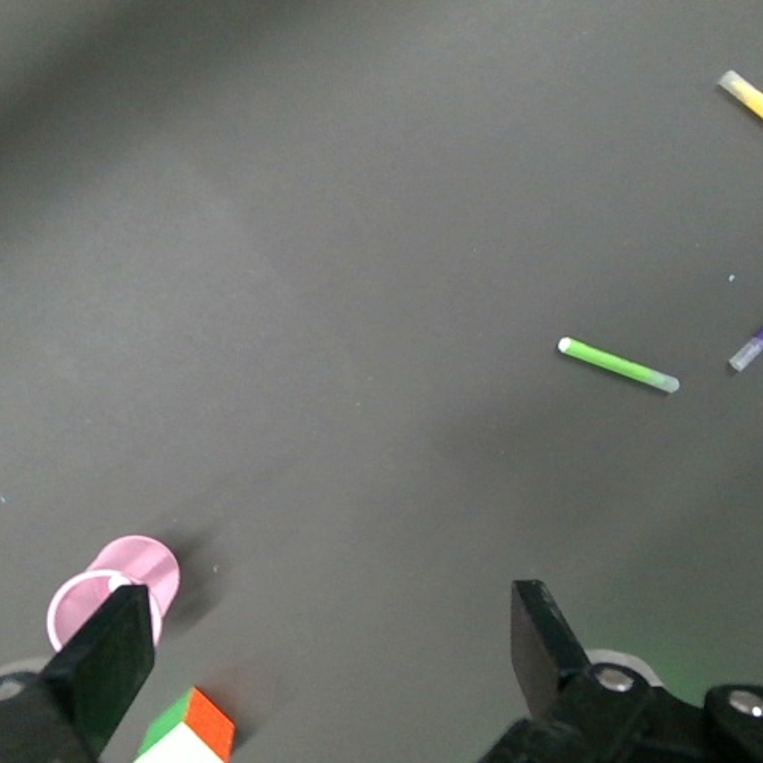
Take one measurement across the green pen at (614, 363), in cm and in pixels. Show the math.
True span ~ 13.3 cm
Edges: (560, 343), (678, 387)
Span in pixels = sqrt((678 - 560)**2 + (387 - 343)**2) = 126 px
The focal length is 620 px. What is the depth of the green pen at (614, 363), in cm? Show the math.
Distance from the camera = focal length * true span / span in pixels = 620 * 13.3 / 126 = 65.4 cm
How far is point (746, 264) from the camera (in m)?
0.629
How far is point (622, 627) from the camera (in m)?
0.654
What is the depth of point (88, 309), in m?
0.571
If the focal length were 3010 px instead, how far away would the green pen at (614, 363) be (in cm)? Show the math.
Distance from the camera = focal length * true span / span in pixels = 3010 * 13.3 / 126 = 317.7 cm
